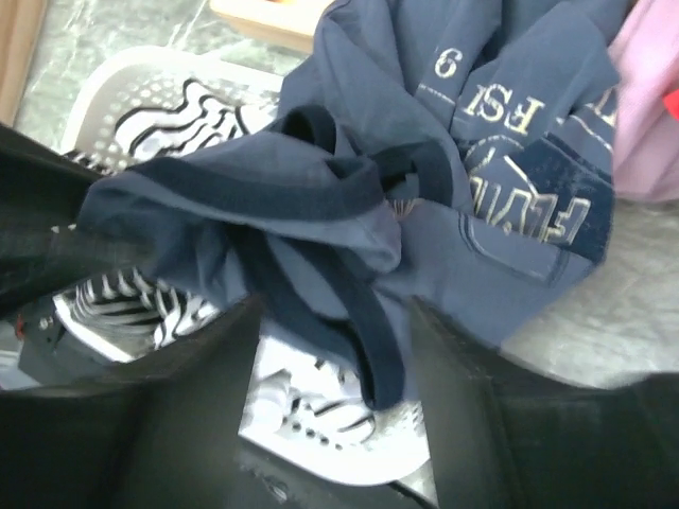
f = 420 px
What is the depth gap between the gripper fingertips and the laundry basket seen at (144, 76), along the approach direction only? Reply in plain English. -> In the pointing direction, the distance still to close between the jaws and the laundry basket seen at (144, 76) is 23.6 cm.
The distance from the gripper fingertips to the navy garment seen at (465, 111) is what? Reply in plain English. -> The gap from the gripper tips to the navy garment seen at (465, 111) is around 13.2 cm.
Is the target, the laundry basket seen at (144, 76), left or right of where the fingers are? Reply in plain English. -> To reach the laundry basket seen at (144, 76), the hand has to go left.
